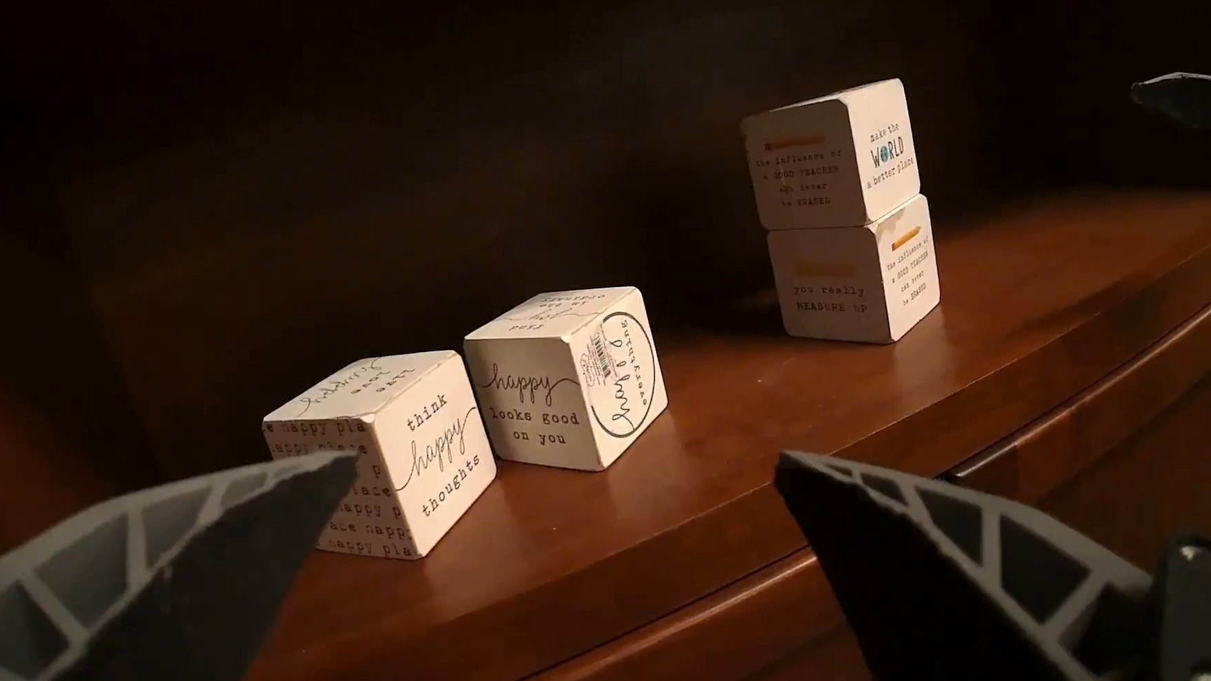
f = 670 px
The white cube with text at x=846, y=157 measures 4.0 in across.
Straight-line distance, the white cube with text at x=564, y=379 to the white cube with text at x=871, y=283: 7.7 in.
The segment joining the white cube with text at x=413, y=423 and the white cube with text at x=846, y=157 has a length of 10.9 in.
